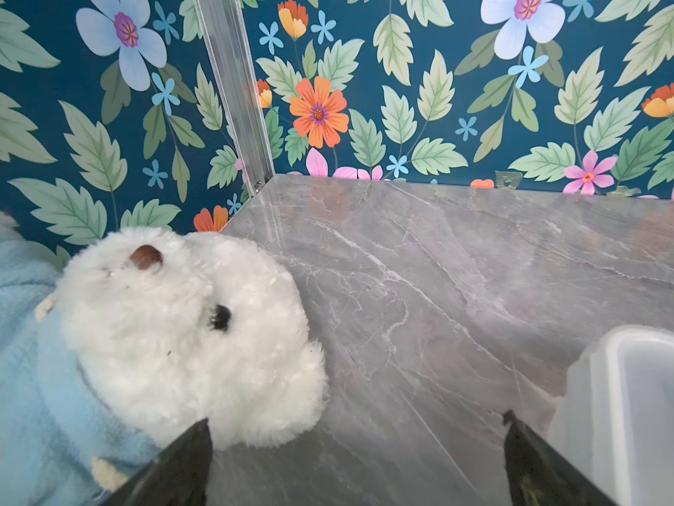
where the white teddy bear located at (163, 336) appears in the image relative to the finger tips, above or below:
above
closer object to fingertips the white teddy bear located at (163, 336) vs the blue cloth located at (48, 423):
the white teddy bear
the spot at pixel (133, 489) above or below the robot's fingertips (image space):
below
